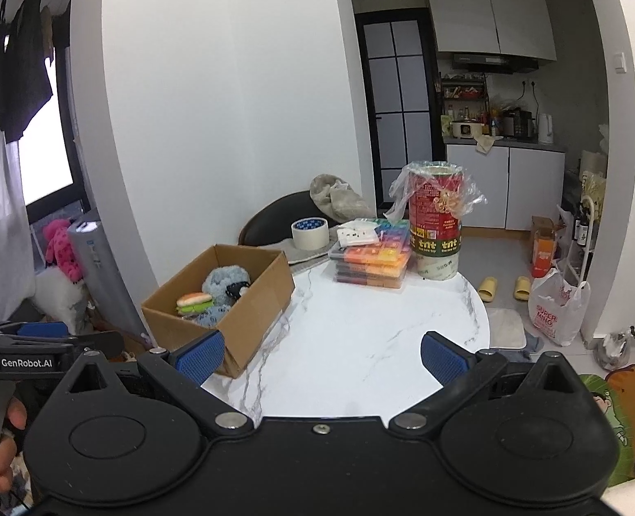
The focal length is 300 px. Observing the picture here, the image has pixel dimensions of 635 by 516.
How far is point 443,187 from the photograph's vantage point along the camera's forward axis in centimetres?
44.7

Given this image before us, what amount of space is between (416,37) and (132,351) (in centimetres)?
311.9

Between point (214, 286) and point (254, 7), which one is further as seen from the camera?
point (254, 7)

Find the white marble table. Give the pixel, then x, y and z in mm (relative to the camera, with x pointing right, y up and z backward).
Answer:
(354, 337), at (55, -117, -438)

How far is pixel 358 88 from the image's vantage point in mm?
1051

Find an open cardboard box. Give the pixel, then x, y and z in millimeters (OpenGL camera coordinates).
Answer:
(256, 312), at (-85, -77, -417)

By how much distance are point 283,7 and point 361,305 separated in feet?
3.605

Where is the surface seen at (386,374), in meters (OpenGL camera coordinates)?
(0.088, -0.149, -0.365)

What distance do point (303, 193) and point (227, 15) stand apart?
851 millimetres

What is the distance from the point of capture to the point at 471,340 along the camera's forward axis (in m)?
0.386

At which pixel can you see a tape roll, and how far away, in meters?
(310, 233), 0.682 meters

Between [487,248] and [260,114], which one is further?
[487,248]

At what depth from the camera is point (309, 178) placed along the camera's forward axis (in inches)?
46.21

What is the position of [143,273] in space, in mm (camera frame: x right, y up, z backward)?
(-550, -48, -851)

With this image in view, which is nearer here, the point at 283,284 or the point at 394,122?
the point at 283,284

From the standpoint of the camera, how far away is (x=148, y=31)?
635mm

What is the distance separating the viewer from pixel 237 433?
51mm

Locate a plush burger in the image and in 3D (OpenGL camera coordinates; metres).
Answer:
(195, 303), at (-0.183, -0.068, -0.429)

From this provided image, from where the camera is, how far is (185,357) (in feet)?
0.319

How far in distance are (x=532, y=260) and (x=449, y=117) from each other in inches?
49.62

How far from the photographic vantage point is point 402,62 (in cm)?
222.0
